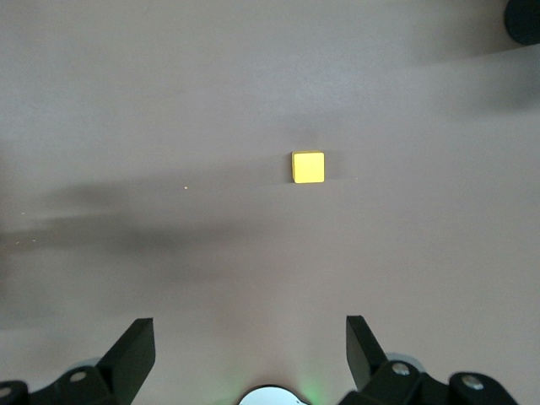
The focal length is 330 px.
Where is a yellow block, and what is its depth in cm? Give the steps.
Pixel: (309, 166)
Edges: (291, 167), (324, 167)
Apparent size = 324 - 291 = 33 px
Physical size ≈ 5.5 cm
Depth = focal length · physical size / apparent size = 330 · 5.5 / 33 = 55.0 cm
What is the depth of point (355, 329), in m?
0.137
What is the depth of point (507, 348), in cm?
69.0
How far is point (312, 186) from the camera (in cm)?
59.9
